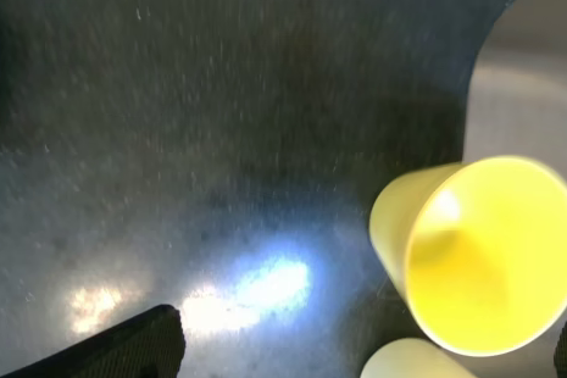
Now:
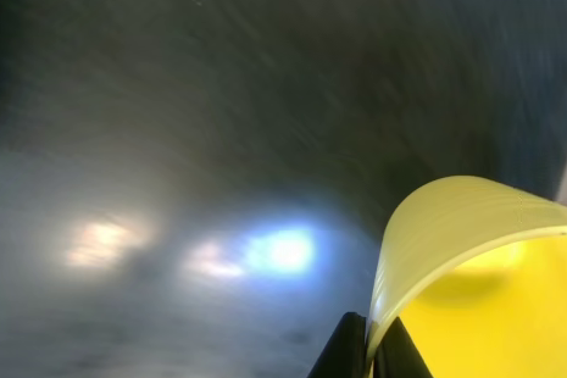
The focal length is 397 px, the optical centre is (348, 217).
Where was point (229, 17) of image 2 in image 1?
[149, 18]
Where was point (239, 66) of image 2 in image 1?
[162, 55]
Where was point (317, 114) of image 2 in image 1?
[233, 87]
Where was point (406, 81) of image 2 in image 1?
[303, 53]
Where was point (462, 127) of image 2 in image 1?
[359, 86]
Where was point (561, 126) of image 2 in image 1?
[445, 76]
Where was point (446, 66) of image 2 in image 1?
[335, 38]
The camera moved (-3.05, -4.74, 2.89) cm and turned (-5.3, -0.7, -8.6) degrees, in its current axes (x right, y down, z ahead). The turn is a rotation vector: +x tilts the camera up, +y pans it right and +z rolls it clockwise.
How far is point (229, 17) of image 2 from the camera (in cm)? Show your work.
Match in image 1: (149, 18)
Lens distortion: small
Corrected for the turn = (149, 18) rotated by (5.3, 0.7, 8.6) degrees = (180, -58)
Shift in y = -58 - 17 = -75 px
Pixels from centre = -58 - 217 = -275 px
Depth = (focal length * move down - pixels from centre * move ahead) / shift = (397 * (-4.74) - (-275) * 2.89) / (-75) = (-1881.78 - (-794.75)) / (-75) = -1087.03 / (-75) = 14.5 cm
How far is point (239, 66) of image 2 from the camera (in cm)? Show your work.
Match in image 1: (162, 55)
Lens distortion: small
Corrected for the turn = (162, 55) rotated by (5.3, 0.7, 8.6) degrees = (189, -16)
Shift in y = -16 - 66 = -82 px
Pixels from centre = -16 - 217 = -233 px
Depth = (focal length * move down - pixels from centre * move ahead) / shift = (397 * (-4.74) - (-233) * 2.89) / (-82) = (-1881.78 - (-673.37)) / (-82) = -1208.41 / (-82) = 14.7 cm
